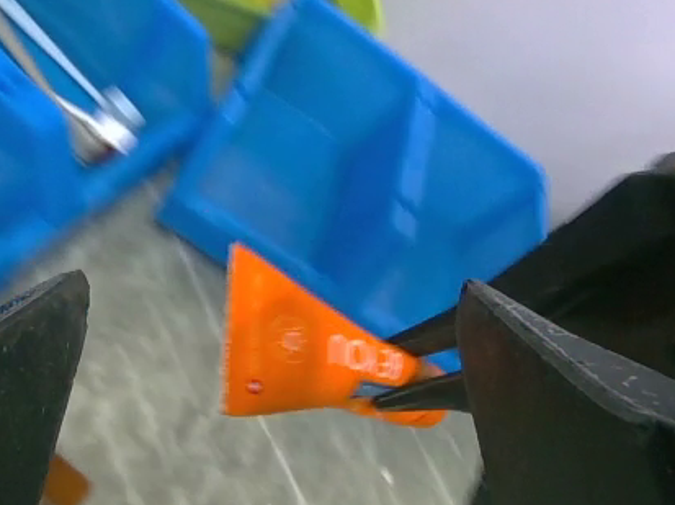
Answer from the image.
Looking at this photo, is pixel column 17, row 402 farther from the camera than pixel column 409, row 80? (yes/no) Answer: no
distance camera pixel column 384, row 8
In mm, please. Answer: 788
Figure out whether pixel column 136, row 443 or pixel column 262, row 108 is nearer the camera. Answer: pixel column 136, row 443
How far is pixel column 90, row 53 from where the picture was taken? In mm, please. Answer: 478
